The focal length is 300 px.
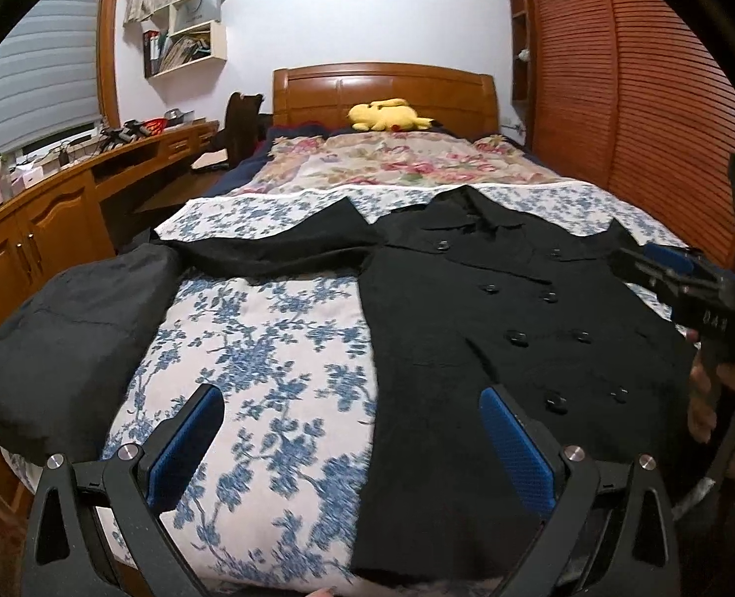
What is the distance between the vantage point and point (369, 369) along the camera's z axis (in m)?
0.264

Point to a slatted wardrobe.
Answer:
[629,118]

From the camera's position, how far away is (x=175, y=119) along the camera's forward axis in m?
1.500

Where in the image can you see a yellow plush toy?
[387,117]

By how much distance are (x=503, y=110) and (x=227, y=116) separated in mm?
1719

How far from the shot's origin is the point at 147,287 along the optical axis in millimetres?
307

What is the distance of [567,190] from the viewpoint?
0.739 meters

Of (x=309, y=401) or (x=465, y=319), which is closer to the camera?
(x=309, y=401)

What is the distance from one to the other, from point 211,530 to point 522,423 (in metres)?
0.183

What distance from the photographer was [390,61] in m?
1.496

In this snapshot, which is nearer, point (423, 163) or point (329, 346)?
point (329, 346)

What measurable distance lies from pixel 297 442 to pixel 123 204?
4.380 ft

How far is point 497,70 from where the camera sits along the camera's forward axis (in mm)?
1487

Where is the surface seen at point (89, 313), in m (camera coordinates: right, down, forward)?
(-0.325, 0.016, 0.248)

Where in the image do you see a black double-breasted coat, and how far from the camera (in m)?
(497, 317), 0.313 m

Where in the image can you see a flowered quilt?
(398,164)

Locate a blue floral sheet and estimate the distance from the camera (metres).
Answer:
(269, 346), 0.288 metres

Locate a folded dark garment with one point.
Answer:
(65, 331)

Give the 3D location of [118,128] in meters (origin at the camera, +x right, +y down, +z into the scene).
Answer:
(-1.235, -0.873, 0.969)

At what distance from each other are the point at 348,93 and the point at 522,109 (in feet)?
3.742

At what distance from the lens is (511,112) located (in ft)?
5.409

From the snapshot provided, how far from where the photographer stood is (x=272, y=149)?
1.322m

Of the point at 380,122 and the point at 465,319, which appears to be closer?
the point at 465,319
